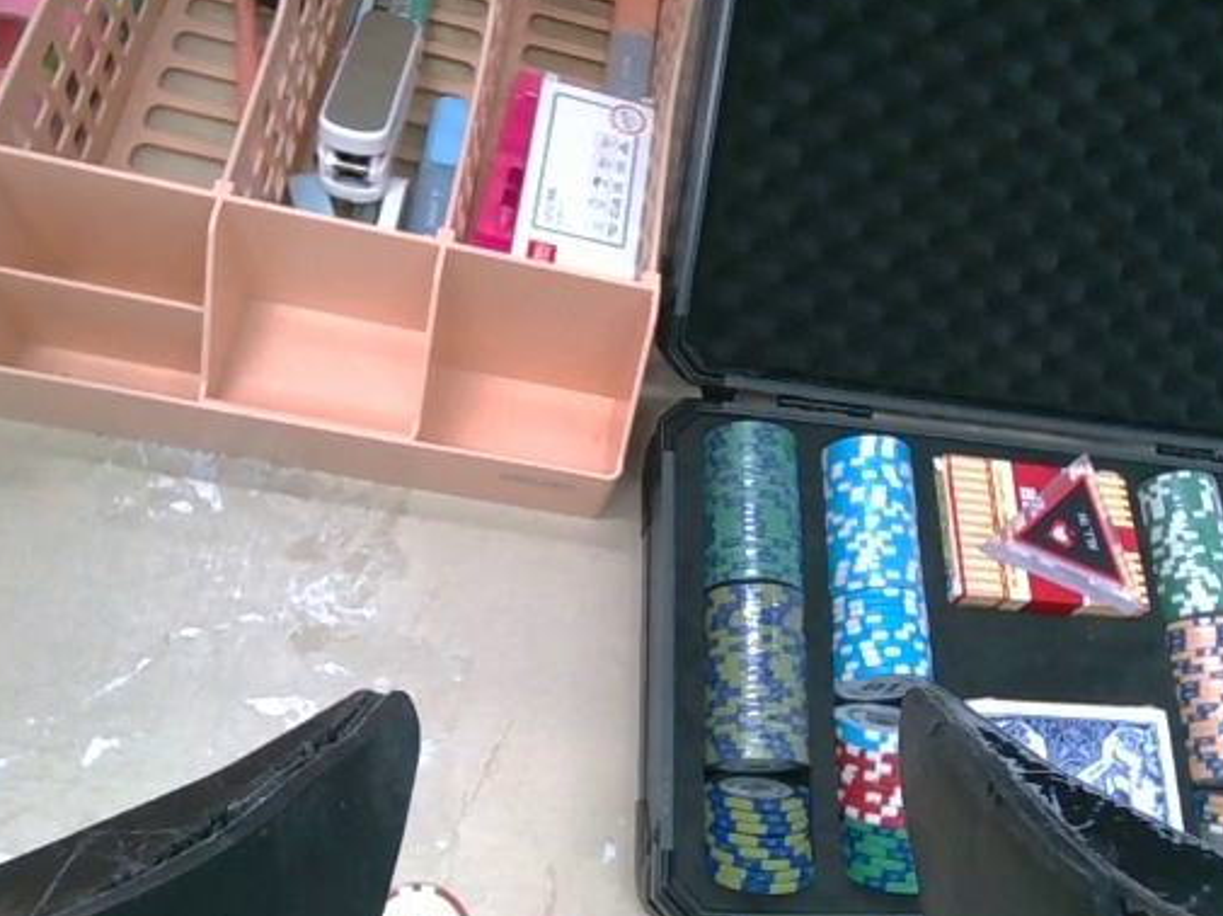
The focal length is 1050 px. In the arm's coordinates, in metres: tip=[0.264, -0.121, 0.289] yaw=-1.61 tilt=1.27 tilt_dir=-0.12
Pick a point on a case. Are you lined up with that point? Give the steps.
Case: pixel (1052, 156)
Spot straight below the gripper: (498, 900)
Offset right in the image ≈ 0.206 m
Offset up in the image ≈ 0.303 m
Image right, in the arm's axes = (cos(yaw), sin(yaw)) = (cos(-1.61), sin(-1.61)) = (-0.039, -0.999)
Image up, in the arm's axes = (-sin(yaw), cos(yaw)) = (0.999, -0.039)
Move = offset right × image right + offset up × image up = 0.206 × (-0.039, -0.999) + 0.303 × (0.999, -0.039) = (0.295, -0.218) m
Goal = tip + move = (0.264, -0.121) + (0.295, -0.218) = (0.559, -0.339) m
Distance to move = √(0.295² + (-0.218)²) = 0.367 m
Lined up (within 0.02 m)? 0.367 ≥ 0.02, so no
